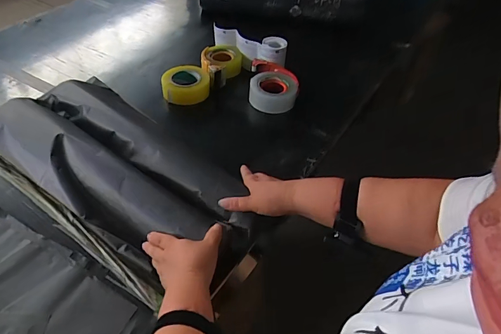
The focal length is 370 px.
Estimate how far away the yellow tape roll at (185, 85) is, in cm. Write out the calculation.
Endpoints: (161, 85), (210, 85)
Actual span ≈ 13.1 cm
Span in pixels = 210 − 161 = 49 px
Distance = focal length × actual span ÷ span in pixels = 370 × 13.1 ÷ 49 = 98.9 cm
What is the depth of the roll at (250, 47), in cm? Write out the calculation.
Endpoints: (214, 43), (286, 58)
Actual span ≈ 19.8 cm
Span in pixels = √((286 − 214)² + (58 − 43)²) = 74 px
Distance = focal length × actual span ÷ span in pixels = 370 × 19.8 ÷ 74 = 99.0 cm
